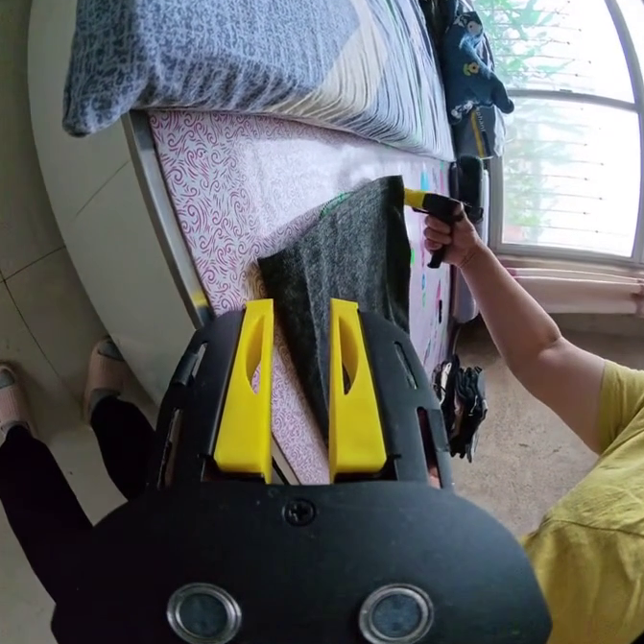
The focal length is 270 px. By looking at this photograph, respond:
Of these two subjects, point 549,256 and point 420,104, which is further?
point 549,256

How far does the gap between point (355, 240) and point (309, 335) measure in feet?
0.47

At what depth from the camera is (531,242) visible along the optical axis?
6.118ft

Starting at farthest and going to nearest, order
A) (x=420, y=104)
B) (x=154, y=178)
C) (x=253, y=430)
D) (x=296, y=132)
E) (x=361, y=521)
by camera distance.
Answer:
1. (x=420, y=104)
2. (x=296, y=132)
3. (x=154, y=178)
4. (x=253, y=430)
5. (x=361, y=521)

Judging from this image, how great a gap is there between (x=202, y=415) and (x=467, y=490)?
1.59m

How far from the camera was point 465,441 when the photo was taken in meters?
1.08

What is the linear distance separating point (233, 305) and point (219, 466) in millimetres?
130

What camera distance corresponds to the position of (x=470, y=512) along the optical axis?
1.89 inches

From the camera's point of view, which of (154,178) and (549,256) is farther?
(549,256)

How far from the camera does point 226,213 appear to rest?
0.16 m

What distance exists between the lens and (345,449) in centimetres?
6.8

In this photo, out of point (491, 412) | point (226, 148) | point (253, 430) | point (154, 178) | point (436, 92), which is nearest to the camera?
point (253, 430)

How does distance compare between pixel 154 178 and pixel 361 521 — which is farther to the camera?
pixel 154 178

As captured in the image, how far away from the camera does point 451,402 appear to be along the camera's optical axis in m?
1.11

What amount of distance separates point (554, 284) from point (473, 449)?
4.578 feet

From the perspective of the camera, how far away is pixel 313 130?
225 mm

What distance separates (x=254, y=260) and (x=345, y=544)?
0.18 m

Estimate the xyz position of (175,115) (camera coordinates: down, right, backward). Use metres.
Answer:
(-0.111, -0.079, -0.107)

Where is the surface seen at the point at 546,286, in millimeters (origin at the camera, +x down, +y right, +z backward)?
(-239, 1667, -1600)

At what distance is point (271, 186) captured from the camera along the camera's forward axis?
0.623ft

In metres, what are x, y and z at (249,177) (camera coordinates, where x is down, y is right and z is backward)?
(-0.102, -0.051, -0.170)

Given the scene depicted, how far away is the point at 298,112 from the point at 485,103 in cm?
129.9

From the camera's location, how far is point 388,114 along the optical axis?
0.24 metres
